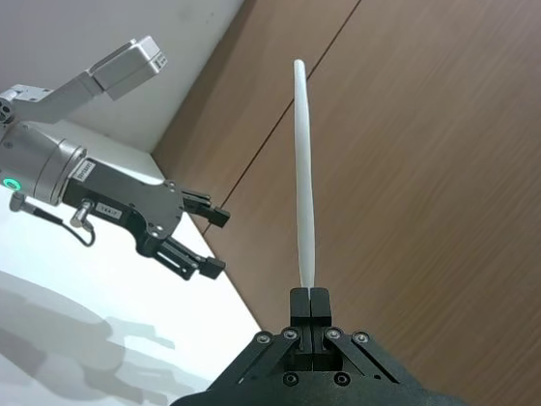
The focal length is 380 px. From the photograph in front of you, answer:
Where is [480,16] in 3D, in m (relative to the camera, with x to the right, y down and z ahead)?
(0.277, -0.246, 0.491)

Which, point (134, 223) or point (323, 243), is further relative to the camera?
point (323, 243)

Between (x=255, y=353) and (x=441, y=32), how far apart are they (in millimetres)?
545

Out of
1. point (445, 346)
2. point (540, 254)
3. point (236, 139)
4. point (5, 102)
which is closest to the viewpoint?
point (5, 102)

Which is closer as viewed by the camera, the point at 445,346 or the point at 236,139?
the point at 445,346

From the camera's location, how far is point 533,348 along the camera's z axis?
0.367 metres

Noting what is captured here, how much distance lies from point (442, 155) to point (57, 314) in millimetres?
490

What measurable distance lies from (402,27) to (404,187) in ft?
0.837

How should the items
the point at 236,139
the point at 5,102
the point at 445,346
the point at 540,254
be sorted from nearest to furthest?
the point at 5,102, the point at 540,254, the point at 445,346, the point at 236,139

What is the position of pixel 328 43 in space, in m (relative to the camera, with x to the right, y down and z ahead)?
(0.104, -0.284, 0.674)

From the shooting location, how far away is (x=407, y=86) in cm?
54.4

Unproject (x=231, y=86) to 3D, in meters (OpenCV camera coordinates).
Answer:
(-0.086, -0.258, 0.848)

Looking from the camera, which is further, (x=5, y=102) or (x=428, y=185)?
(x=428, y=185)

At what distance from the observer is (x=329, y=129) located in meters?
0.627

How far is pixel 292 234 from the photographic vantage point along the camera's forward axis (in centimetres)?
62.6

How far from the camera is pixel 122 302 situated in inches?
18.89

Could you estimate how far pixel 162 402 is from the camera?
385 mm

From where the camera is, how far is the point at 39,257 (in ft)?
1.523

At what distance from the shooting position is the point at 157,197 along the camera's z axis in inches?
14.23

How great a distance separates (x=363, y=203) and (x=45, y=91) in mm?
406

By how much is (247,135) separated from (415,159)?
36.4 cm

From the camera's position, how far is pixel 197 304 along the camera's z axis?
22.50 inches

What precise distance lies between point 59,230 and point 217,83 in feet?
1.657
